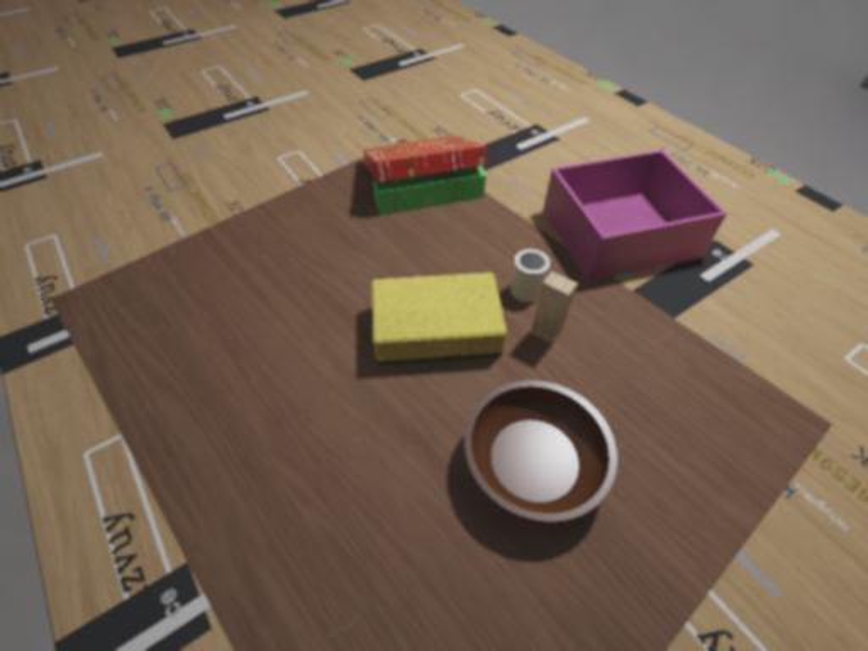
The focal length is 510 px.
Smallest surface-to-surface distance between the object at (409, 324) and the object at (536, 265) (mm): 23 mm
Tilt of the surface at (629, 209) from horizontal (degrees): 0 deg
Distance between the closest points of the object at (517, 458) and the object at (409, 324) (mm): 45 mm
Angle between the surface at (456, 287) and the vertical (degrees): 90 deg
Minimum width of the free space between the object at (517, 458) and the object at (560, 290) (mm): 62 mm
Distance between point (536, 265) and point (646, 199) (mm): 202 mm
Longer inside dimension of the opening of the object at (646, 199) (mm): 127 mm
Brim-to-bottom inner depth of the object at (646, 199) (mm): 54 mm
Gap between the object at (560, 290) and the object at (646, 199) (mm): 77 mm
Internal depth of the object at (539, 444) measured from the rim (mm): 25 mm
